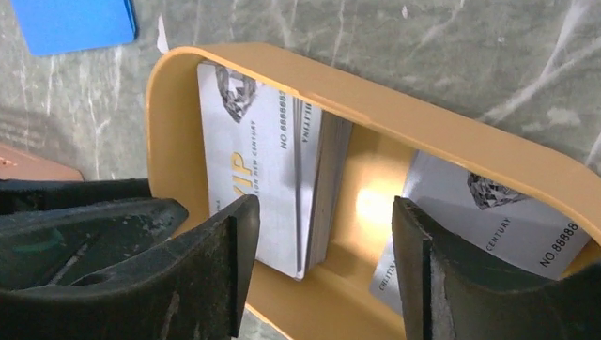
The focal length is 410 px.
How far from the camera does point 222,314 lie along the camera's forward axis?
0.375 ft

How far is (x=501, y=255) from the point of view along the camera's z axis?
5.02 inches

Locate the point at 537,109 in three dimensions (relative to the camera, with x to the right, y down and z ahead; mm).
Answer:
(74, -19, 119)

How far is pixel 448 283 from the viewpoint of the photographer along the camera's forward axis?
7.4 cm

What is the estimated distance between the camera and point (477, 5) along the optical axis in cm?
12.2

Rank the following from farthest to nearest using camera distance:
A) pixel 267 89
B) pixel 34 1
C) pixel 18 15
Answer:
pixel 18 15
pixel 34 1
pixel 267 89

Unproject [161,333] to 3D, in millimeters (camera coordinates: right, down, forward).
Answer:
(-25, 29, 77)

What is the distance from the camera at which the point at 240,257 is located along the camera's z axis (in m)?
0.133

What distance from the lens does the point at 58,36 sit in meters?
0.304

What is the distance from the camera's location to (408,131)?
0.109 metres

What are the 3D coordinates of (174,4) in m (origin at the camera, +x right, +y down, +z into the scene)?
(-0.066, -0.087, 0.217)

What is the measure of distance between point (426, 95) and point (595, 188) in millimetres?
61

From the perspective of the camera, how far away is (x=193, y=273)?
0.307 ft

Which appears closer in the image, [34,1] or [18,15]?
[34,1]

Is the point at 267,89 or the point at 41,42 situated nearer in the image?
the point at 267,89

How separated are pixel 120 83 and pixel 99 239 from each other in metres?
0.132

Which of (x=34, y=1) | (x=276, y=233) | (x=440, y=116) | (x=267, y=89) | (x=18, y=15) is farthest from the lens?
(x=18, y=15)

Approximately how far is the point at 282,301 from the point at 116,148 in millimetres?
191

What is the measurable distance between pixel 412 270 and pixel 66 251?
144 mm

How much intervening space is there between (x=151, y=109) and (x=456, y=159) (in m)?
0.133

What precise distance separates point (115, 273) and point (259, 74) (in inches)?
2.97

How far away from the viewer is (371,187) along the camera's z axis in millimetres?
167

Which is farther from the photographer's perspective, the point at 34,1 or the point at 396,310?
the point at 34,1
